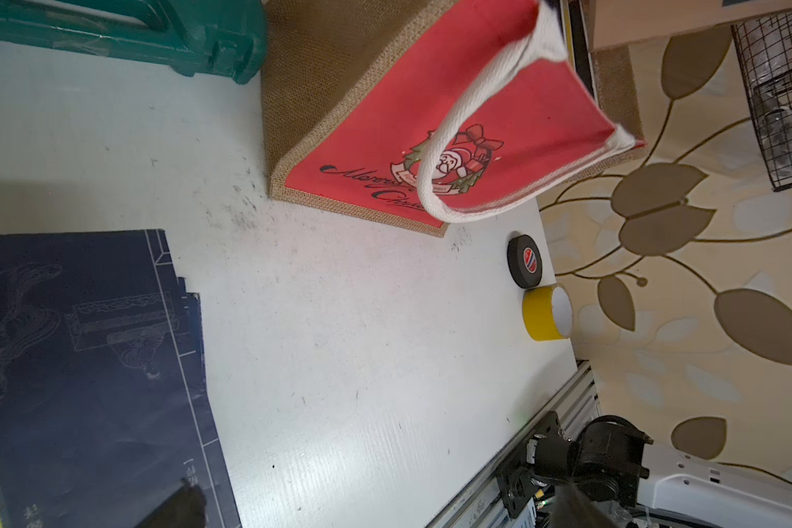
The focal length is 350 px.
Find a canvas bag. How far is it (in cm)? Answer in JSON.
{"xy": [430, 111], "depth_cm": 24.5}
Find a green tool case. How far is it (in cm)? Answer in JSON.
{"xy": [193, 32], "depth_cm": 25.5}
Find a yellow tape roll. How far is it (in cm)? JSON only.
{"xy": [549, 318], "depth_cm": 57.0}
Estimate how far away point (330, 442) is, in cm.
33.2
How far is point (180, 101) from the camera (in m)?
0.290
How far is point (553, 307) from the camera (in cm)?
57.0
